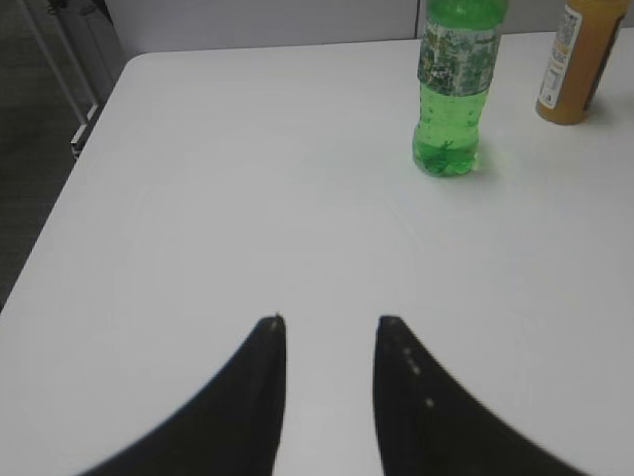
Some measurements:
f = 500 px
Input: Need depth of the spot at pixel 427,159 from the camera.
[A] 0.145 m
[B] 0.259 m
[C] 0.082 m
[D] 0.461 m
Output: D
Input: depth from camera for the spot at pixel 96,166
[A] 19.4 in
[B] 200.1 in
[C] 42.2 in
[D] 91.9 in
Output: A
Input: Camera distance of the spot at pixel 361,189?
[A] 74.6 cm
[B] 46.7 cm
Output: B
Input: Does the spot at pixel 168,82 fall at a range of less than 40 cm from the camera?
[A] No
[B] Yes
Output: A
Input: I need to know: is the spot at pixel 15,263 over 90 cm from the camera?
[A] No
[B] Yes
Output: B
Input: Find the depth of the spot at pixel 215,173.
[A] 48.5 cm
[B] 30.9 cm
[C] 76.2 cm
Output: A
